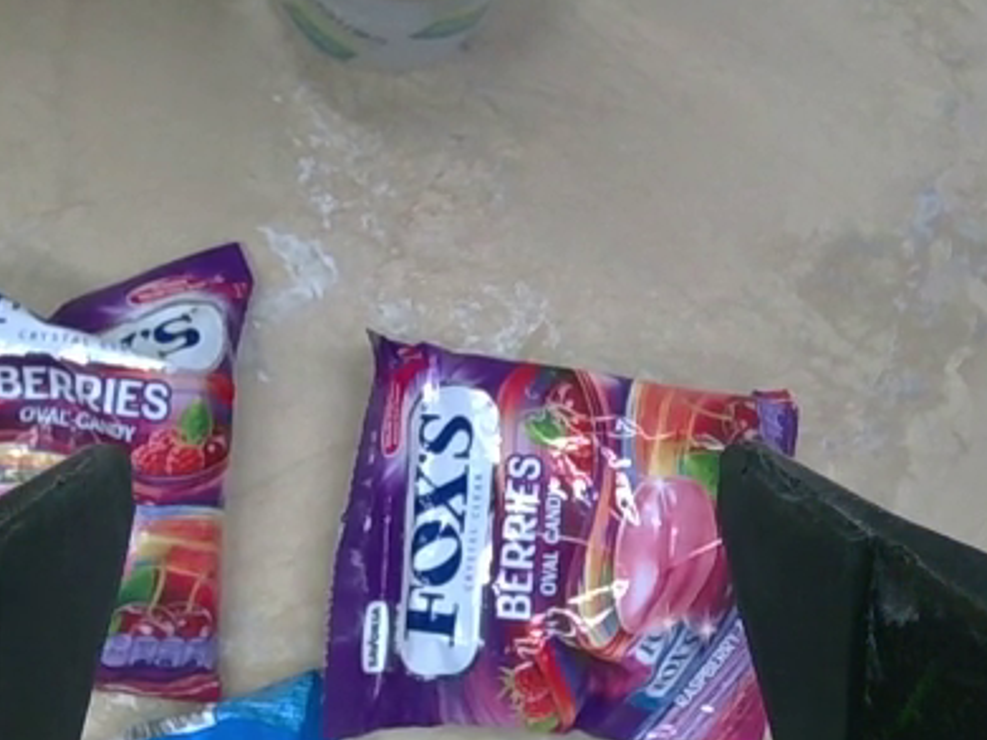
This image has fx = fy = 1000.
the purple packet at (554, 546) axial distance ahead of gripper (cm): 7.1
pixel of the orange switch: not in frame
